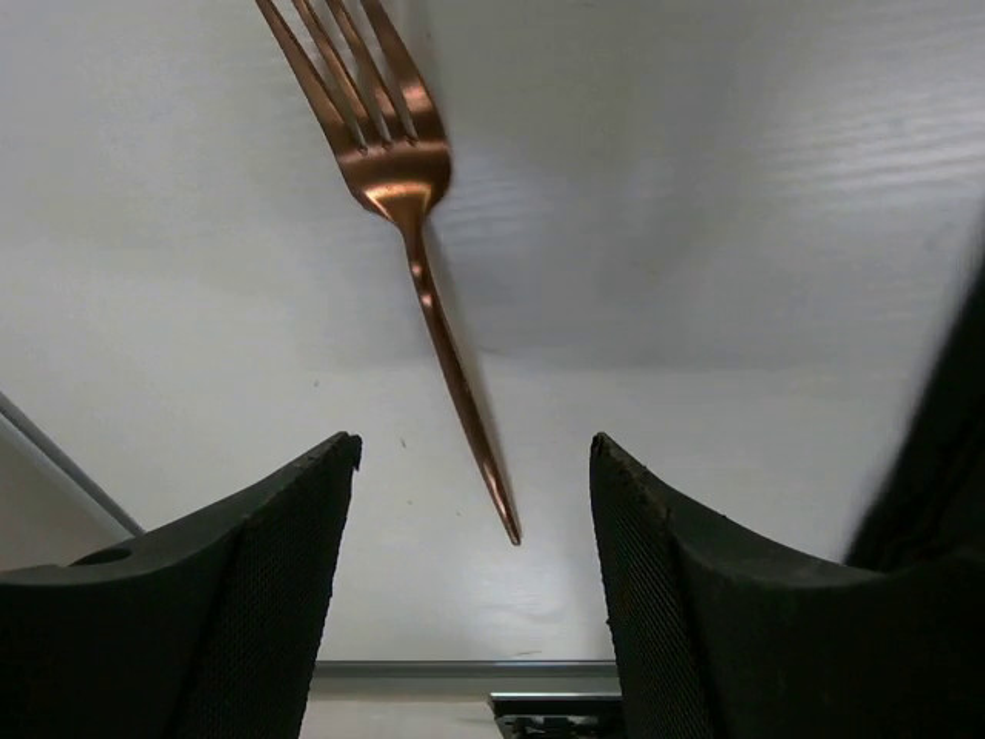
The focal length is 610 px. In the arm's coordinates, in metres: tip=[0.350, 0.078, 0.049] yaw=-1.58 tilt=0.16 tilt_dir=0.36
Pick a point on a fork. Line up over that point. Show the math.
Fork: pixel (391, 147)
Going straight down, the gripper lands at: (480, 342)
Offset right in the image ≈ -0.019 m
Offset up in the image ≈ 0.060 m
Image right, in the arm's axes = (cos(yaw), sin(yaw)) = (cos(-1.58), sin(-1.58)) = (-0.009, -1.000)
Image up, in the arm's axes = (-sin(yaw), cos(yaw)) = (1.000, -0.009)
Move = offset right × image right + offset up × image up = -0.019 × (-0.009, -1.000) + 0.060 × (1.000, -0.009) = (0.060, 0.018) m
New position = tip + move = (0.350, 0.078) + (0.060, 0.018) = (0.410, 0.096) m
Distance to move = √(0.060² + 0.018²) = 0.063 m
Lined up to begin with (within 0.02 m)? 0.063 ≥ 0.02, so no
